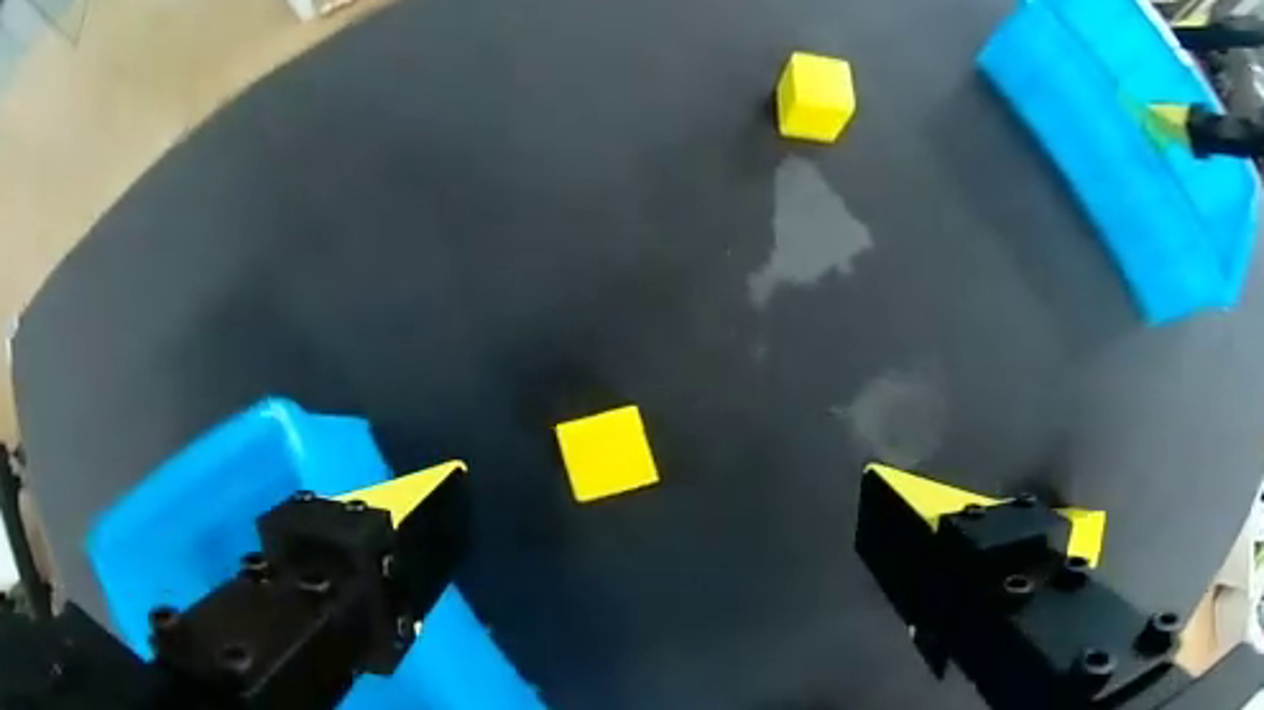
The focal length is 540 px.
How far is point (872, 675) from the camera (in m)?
0.19
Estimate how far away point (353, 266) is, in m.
0.23
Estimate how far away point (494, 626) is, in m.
0.19
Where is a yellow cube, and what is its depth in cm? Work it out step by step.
Location: (601, 445)
Edge pixels: (564, 465), (648, 442)
Size in pixels = sqrt((648 - 564)^2 + (465 - 442)^2) = 87 px
Real size: about 3.2 cm
Depth = focal length * real size / size in pixels = 540 * 3.2 / 87 = 19.9 cm
